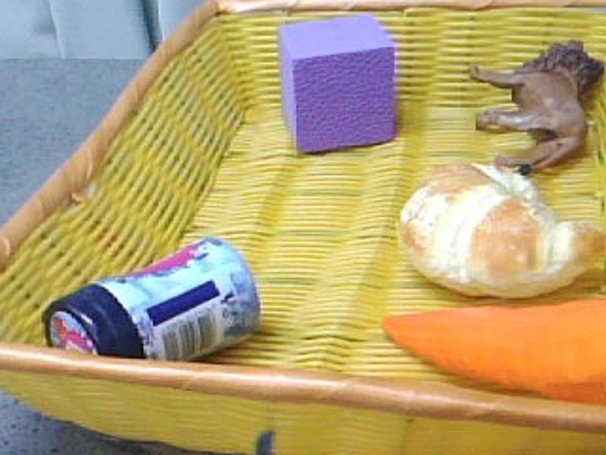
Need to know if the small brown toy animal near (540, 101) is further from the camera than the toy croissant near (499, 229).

Yep

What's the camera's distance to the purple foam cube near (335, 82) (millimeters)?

Roughly 548 millimeters from the viewpoint.

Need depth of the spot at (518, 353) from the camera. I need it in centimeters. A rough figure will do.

Around 33 centimeters.

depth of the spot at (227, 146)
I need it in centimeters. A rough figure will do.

The depth is 58 centimeters.

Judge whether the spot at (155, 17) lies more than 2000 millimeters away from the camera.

Nope

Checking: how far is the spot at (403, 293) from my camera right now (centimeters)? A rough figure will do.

44 centimeters.

